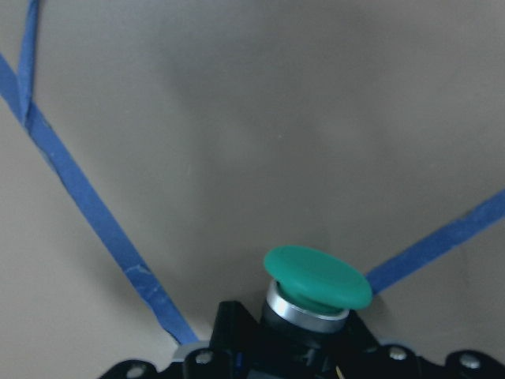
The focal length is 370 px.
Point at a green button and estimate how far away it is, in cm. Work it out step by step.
Position in the image: (319, 283)
Opposite edges: (264, 264), (371, 299)
Span in pixels = √((371 - 264)² + (299 - 264)²) = 113 px
Actual span ≈ 3.9 cm
Distance from the camera = focal length · actual span / span in pixels = 370 · 3.9 / 113 = 12.8 cm
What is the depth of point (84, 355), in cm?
15.7
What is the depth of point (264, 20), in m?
0.140
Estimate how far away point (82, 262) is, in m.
0.153
